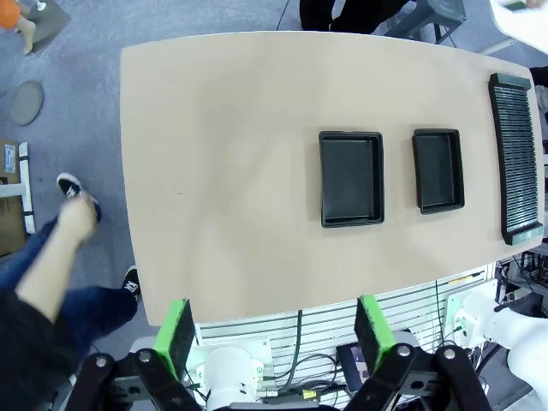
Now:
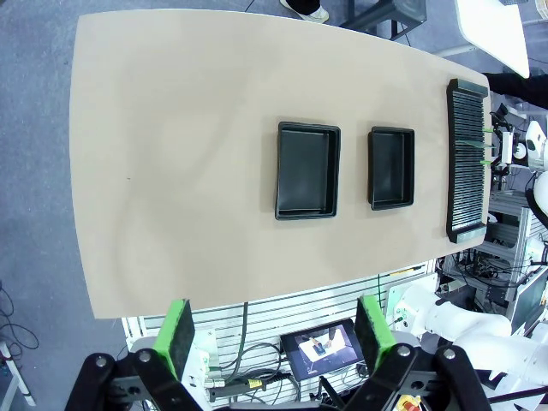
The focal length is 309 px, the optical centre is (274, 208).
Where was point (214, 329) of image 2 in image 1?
[269, 339]
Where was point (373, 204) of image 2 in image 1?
[422, 208]
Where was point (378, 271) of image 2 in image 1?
[432, 278]
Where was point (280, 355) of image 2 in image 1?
[336, 367]
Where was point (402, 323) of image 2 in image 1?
[462, 332]
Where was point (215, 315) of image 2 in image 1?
[270, 325]
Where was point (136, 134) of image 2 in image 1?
[184, 152]
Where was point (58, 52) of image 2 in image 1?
[112, 83]
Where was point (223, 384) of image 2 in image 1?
[275, 393]
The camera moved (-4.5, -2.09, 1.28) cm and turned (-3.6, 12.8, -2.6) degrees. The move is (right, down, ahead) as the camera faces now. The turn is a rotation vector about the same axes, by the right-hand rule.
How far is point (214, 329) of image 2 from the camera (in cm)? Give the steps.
Match in image 1: (269, 339)
Lens distortion: too large to triangulate
Estimated depth ≈ 76.5 cm
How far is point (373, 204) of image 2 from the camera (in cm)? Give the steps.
Match in image 1: (422, 208)
Lens distortion: too large to triangulate
Estimated depth ≈ 68.1 cm
